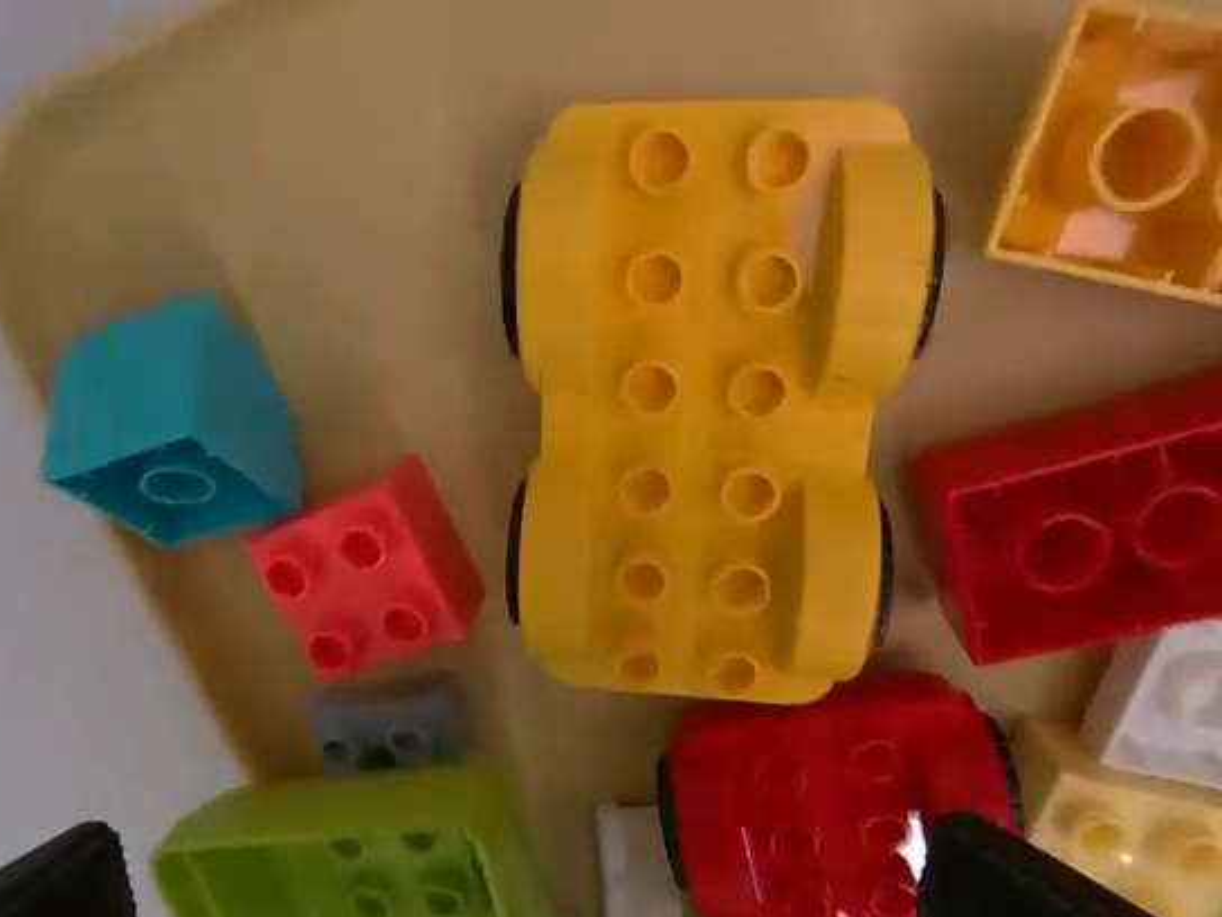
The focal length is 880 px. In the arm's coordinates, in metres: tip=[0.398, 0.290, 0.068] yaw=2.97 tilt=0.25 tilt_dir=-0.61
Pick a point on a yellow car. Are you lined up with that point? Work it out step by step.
Yellow car: pixel (695, 405)
Where the gripper would land: (601, 642)
Offset right in the picture ≈ 0.013 m
Offset up in the picture ≈ 0.039 m
Picture right, in the arm's axes = (cos(yaw), sin(yaw)) = (cos(2.97), sin(2.97)) = (-0.985, 0.171)
Picture up, in the arm's axes = (-sin(yaw), cos(yaw)) = (-0.171, -0.985)
Move = offset right × picture right + offset up × picture up = 0.013 × (-0.985, 0.171) + 0.039 × (-0.171, -0.985) = (-0.019, -0.036) m
Goal = tip + move = (0.398, 0.290) + (-0.019, -0.036) = (0.379, 0.254) m
Distance to move = √((-0.019)² + (-0.036)²) = 0.041 m
Lined up (within 0.02 m)? 0.041 ≥ 0.02, so no
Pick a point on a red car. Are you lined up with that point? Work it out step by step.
Red car: pixel (818, 866)
Where the gripper would land: (601, 642)
Offset right in the picture ≈ 0.041 m
Offset up in the picture ≈ -0.047 m
Picture right, in the arm's axes = (cos(yaw), sin(yaw)) = (cos(2.97), sin(2.97)) = (-0.985, 0.171)
Picture up, in the arm's axes = (-sin(yaw), cos(yaw)) = (-0.171, -0.985)
Move = offset right × picture right + offset up × picture up = 0.041 × (-0.985, 0.171) + (-0.047) × (-0.171, -0.985) = (-0.032, 0.053) m
Goal = tip + move = (0.398, 0.290) + (-0.032, 0.053) = (0.366, 0.343) m
Distance to move = √((-0.032)² + 0.053²) = 0.062 m
Lined up (within 0.02 m)? 0.062 ≥ 0.02, so no
